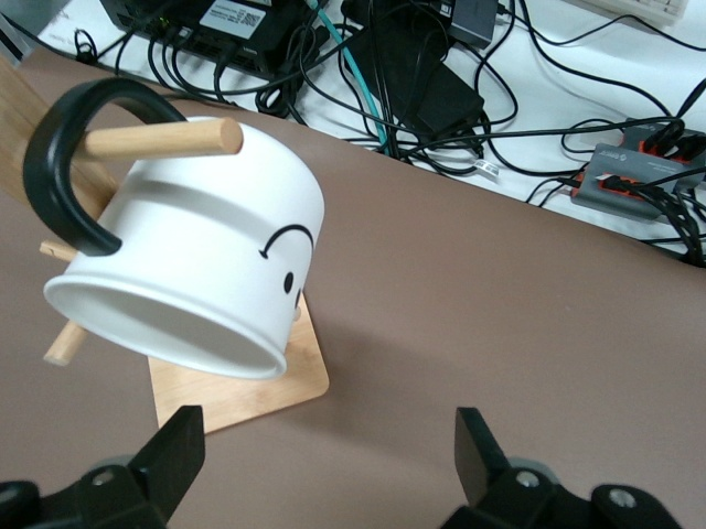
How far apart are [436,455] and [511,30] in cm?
57.2

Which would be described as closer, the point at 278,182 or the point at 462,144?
the point at 278,182

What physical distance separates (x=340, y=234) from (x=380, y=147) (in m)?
0.128

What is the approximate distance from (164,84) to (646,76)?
63.9cm

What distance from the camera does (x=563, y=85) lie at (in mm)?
569

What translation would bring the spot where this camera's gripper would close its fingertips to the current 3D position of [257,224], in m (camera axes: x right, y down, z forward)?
(-0.027, -0.079, -0.003)

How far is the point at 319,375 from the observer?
0.410 metres

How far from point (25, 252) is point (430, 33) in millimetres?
518

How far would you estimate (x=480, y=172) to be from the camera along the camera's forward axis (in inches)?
20.35

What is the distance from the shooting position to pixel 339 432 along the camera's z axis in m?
0.397

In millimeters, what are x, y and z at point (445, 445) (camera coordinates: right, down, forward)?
(82, 164, 394)

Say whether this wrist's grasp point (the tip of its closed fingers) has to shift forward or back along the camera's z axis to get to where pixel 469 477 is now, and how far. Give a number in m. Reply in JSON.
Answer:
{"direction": "back", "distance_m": 0.034}

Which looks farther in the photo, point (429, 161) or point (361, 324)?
point (429, 161)

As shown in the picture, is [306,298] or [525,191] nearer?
[306,298]

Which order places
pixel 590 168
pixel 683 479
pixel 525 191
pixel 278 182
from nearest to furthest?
pixel 278 182
pixel 683 479
pixel 590 168
pixel 525 191

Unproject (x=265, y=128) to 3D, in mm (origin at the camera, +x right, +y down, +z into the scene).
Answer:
(-111, -171, 518)

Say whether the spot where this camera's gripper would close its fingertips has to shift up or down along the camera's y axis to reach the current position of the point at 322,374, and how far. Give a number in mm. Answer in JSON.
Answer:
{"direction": "down", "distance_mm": 38}

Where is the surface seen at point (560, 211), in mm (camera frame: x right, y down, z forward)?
(241, -69, 501)

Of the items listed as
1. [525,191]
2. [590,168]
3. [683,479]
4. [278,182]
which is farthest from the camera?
[525,191]

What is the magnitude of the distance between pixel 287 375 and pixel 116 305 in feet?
0.796

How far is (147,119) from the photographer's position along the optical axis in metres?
0.161

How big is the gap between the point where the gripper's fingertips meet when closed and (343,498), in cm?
25.5

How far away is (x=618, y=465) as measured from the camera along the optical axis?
39.0 cm

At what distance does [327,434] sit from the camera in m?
0.396

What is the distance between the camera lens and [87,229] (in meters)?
0.135

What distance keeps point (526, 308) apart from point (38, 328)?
500 mm

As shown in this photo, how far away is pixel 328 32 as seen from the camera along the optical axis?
1.862 feet
